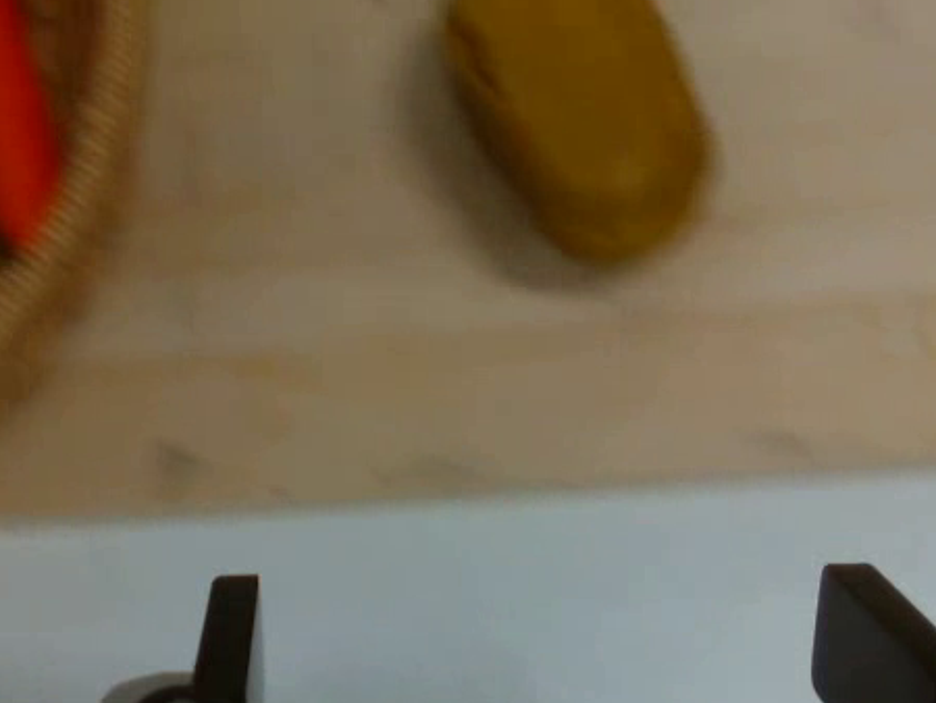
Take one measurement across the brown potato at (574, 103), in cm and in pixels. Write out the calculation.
Real size ≈ 5.5 cm
Opposite edges: (482, 143), (680, 58)
Apparent size = sqrt((680 - 482)^2 + (143 - 58)^2) = 215 px
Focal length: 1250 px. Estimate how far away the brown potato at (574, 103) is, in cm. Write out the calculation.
Depth = focal length * real size / apparent size = 1250 * 5.5 / 215 = 32.0 cm
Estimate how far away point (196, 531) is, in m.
0.350
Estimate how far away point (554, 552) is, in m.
0.338
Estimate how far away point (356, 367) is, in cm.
35.7
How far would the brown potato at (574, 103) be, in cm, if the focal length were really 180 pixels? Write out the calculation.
Depth = focal length * real size / apparent size = 180 * 5.5 / 215 = 4.6 cm
